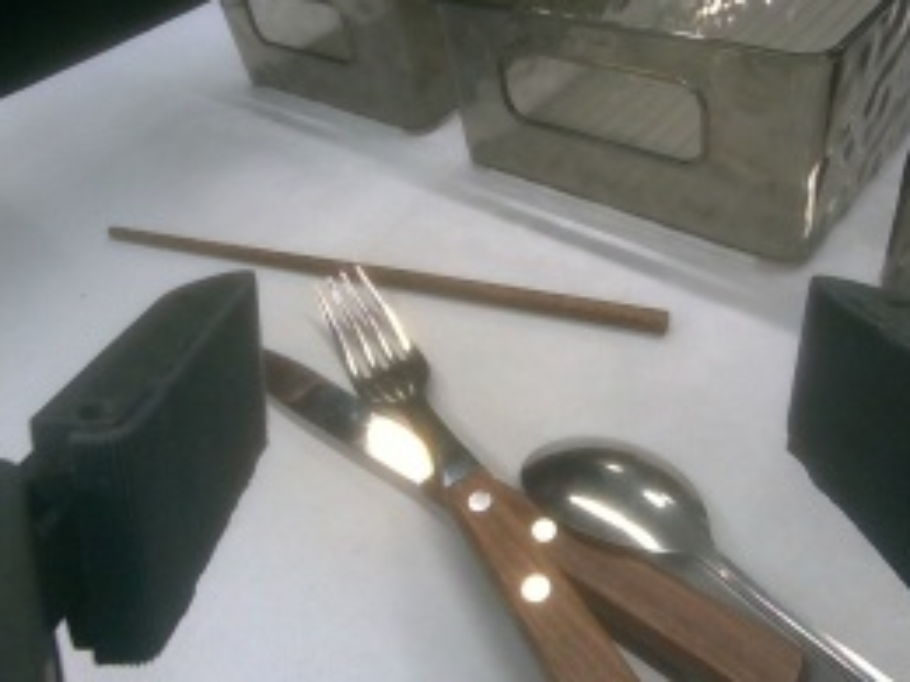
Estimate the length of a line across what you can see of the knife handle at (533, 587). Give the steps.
Real span: about 1.4 cm
Edges: (508, 603), (562, 571)
Span in the image = sqrt((562 - 508)^2 + (603 - 571)^2) = 63 px
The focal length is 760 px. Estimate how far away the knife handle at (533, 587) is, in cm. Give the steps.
Distance from the camera = focal length * real span / span in the image = 760 * 1.4 / 63 = 16.9 cm
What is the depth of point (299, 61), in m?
0.397
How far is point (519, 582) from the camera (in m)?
0.165
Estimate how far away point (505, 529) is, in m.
0.177
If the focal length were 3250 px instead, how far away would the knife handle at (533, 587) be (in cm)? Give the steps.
Distance from the camera = focal length * real span / span in the image = 3250 * 1.4 / 63 = 72.2 cm
